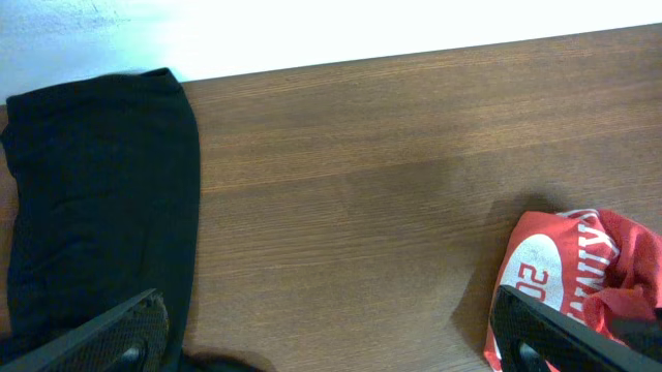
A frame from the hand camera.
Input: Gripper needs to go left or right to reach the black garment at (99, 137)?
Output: Left
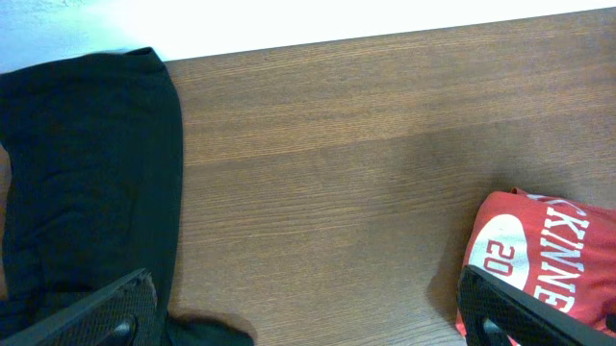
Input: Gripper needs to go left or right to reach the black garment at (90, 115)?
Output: Left
